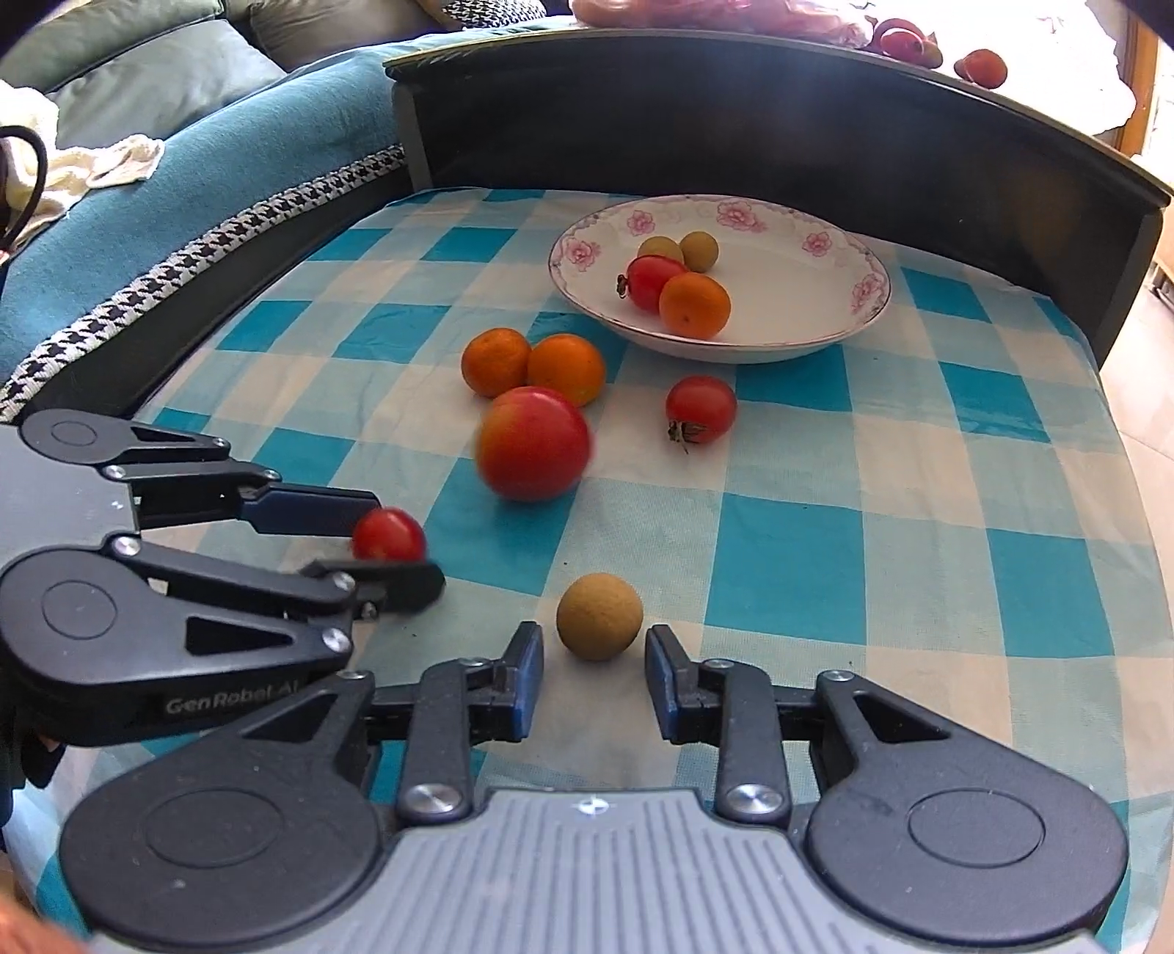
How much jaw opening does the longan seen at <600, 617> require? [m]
~0.024 m
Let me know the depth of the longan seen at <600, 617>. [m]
~0.142 m
